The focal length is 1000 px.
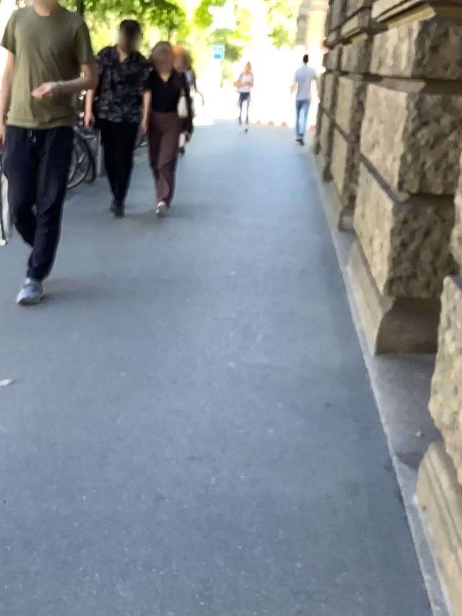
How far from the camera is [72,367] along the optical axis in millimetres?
4484

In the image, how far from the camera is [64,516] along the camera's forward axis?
300 centimetres

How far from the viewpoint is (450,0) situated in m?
4.43

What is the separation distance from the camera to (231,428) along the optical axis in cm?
381

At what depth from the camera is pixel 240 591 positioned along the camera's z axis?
2646mm

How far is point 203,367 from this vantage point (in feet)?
15.0

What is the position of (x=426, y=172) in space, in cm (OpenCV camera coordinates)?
(90, -62, 468)

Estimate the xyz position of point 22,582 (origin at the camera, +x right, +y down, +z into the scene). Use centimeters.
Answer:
(-55, 72, 260)

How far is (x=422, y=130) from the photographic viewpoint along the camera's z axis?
4762mm

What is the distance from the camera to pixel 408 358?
4860 millimetres

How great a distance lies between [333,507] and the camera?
3.18m
